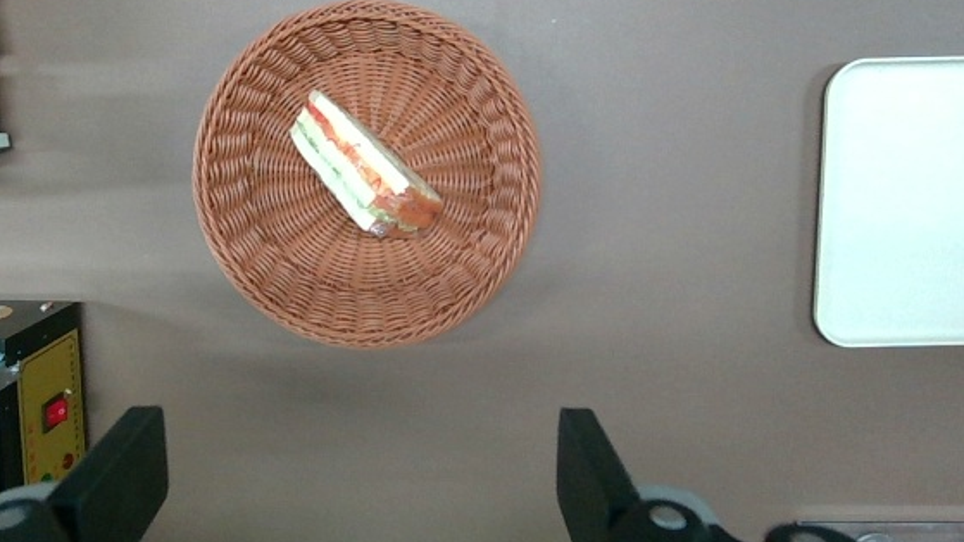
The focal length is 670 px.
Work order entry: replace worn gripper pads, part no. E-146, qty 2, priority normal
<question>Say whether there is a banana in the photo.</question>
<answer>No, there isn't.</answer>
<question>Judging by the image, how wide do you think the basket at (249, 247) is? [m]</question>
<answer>0.288</answer>
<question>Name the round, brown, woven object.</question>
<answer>A wicker basket</answer>
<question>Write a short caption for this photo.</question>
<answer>A robot gripper hovers over a grey surface with food in a round woven holder and a pale tray nearby.</answer>
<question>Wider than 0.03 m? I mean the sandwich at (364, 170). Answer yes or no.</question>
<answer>Yes.</answer>
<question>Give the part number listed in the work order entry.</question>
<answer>E-146</answer>
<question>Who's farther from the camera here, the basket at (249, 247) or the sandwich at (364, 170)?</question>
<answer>basket</answer>
